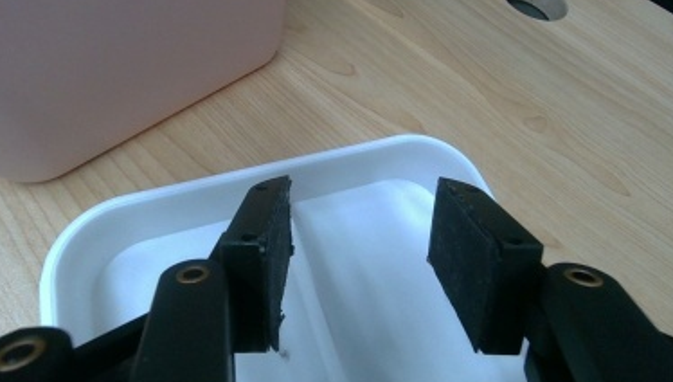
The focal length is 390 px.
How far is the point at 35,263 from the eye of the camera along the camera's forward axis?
14.1 cm

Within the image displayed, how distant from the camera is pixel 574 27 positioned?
0.275 metres

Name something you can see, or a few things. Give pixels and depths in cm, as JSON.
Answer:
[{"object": "white tray", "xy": [213, 200], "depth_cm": 15.1}]

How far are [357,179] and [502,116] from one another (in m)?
0.101

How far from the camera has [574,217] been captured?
195mm

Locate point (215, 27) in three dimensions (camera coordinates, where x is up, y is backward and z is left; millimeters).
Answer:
(69, -164, 52)

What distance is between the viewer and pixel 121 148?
0.170 m

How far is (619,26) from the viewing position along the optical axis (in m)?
0.286

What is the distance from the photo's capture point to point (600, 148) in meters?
0.221

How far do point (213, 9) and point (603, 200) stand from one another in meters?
0.208

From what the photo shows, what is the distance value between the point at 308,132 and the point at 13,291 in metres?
0.134

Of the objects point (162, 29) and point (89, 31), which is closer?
point (89, 31)

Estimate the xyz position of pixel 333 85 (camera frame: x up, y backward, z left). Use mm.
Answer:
(56, -210, 2)

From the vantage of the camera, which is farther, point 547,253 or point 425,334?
point 547,253

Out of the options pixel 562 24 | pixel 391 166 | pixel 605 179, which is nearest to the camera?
pixel 391 166

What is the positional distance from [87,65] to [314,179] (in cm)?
9.2

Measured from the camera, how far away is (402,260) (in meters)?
0.168

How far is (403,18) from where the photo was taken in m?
0.248
